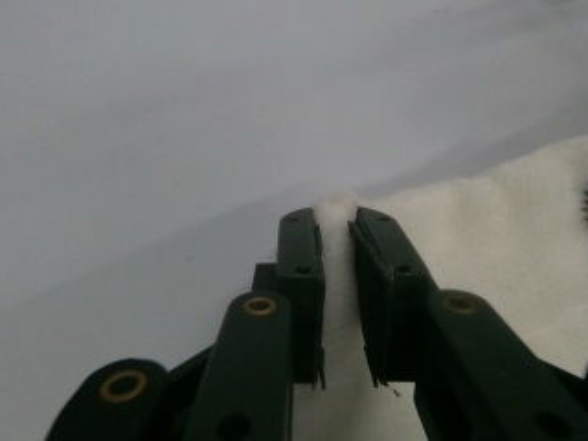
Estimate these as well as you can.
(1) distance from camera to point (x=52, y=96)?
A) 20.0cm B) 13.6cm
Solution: B
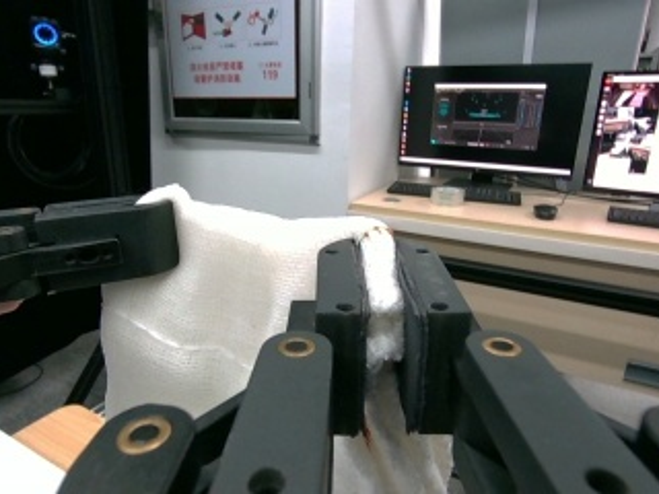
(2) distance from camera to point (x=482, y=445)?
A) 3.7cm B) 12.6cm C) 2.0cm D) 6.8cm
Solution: D
